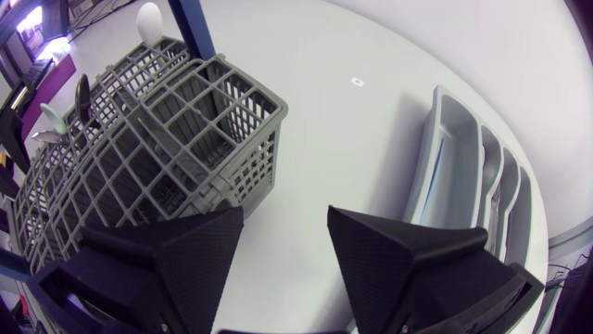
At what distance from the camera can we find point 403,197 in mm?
214

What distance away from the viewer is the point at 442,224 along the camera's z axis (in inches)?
7.73

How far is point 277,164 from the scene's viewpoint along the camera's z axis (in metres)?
0.220

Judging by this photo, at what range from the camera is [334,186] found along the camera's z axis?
0.704 feet

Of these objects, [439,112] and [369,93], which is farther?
[369,93]

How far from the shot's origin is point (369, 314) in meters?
0.063

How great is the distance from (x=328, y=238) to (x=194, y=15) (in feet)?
0.681

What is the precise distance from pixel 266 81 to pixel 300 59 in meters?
0.073

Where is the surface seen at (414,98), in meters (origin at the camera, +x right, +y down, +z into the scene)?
(0.207, -0.094, 0.291)

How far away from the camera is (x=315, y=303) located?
16.0cm

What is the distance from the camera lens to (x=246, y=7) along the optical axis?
1.268 feet

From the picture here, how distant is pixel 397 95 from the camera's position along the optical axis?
288mm

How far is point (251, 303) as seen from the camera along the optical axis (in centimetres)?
15.6

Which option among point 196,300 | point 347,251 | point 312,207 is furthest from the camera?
point 312,207

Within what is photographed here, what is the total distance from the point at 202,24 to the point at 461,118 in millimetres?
335

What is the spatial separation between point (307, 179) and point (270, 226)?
6.1cm

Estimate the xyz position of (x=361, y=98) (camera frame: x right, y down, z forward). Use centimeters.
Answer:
(10.3, -8.1, 27.5)

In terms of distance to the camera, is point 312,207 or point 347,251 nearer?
point 347,251

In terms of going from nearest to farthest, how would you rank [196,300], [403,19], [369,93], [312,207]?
[196,300] < [312,207] < [369,93] < [403,19]

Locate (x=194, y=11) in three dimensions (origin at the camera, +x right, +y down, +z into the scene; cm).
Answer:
(-5.2, -8.0, 8.8)

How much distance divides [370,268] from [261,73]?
275mm

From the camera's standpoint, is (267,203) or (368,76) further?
(368,76)

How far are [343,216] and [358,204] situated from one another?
0.406 feet
